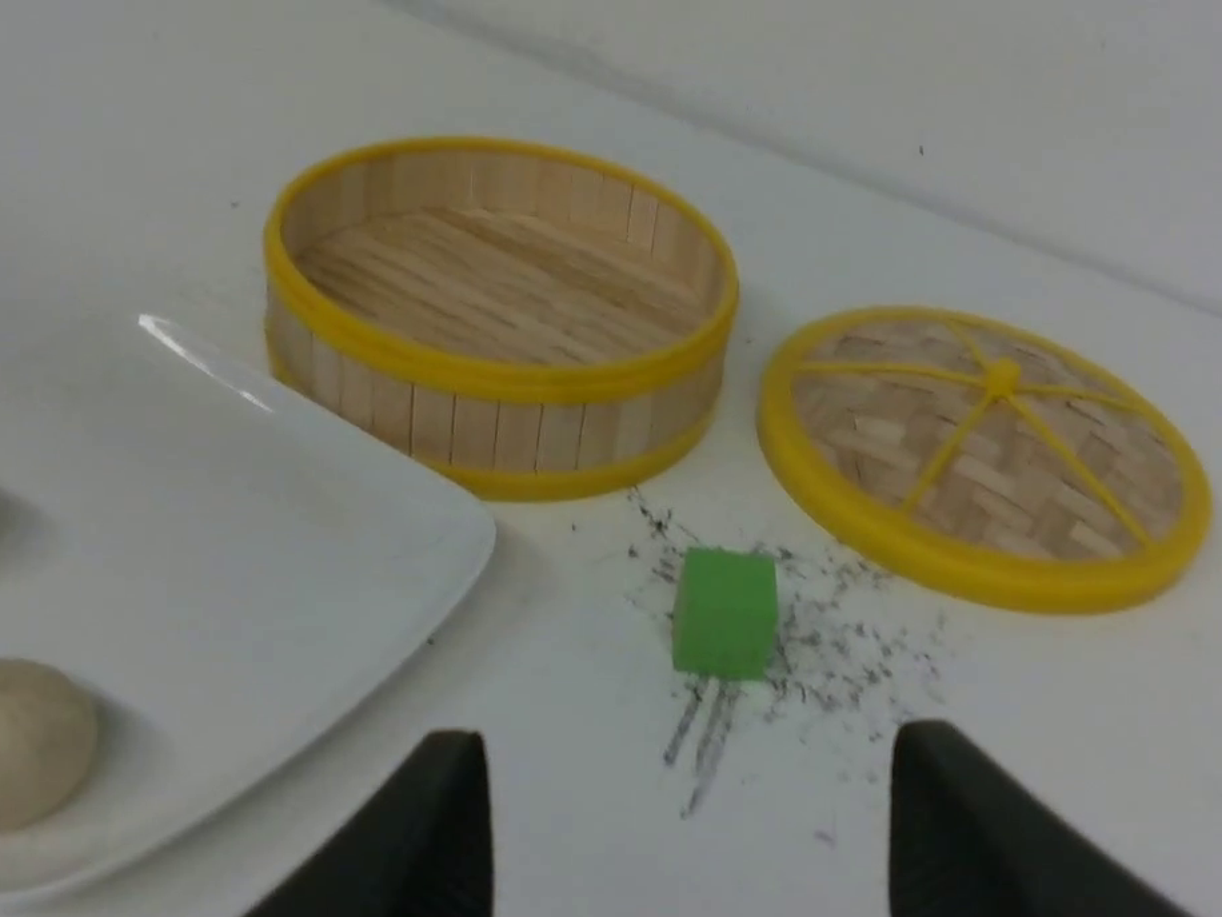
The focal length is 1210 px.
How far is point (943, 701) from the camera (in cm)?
47.8
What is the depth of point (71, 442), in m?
0.508
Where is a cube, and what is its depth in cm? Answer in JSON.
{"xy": [725, 591], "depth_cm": 45.5}
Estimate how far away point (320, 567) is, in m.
0.472
